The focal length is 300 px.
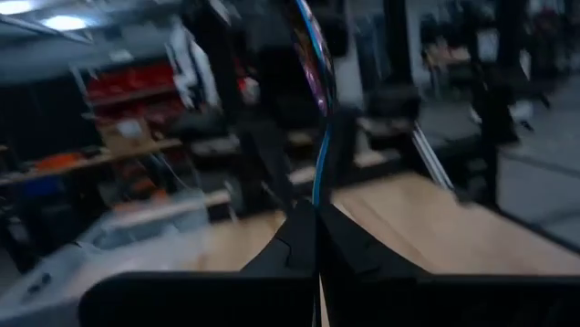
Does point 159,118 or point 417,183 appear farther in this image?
point 159,118

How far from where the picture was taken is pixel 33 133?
365.1 centimetres

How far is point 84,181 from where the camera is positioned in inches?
105.64

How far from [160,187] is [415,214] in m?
2.745

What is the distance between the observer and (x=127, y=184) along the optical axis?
2648mm

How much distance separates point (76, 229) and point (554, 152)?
412.4 cm

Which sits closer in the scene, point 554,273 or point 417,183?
point 554,273

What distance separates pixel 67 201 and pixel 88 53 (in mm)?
2515

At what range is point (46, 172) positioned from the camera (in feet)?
7.932

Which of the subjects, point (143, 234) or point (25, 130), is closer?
point (143, 234)

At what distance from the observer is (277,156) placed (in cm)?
20.9

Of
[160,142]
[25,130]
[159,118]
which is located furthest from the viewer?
[25,130]

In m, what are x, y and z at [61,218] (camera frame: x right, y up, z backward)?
(-1.819, -0.440, -2.330)

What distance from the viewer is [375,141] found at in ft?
0.778

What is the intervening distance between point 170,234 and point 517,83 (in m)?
0.819

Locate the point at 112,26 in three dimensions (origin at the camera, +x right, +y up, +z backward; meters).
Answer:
(-2.434, 1.869, -4.037)

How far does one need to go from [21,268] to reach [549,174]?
13.937 ft

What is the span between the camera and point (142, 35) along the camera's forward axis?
407.4cm

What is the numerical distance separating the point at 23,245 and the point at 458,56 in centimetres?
536.1

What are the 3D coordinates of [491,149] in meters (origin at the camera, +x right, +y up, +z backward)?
(0.480, 0.034, -0.696)

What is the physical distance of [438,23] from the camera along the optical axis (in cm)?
438.4

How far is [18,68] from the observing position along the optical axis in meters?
3.722

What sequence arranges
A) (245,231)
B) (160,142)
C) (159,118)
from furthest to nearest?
(159,118) → (160,142) → (245,231)
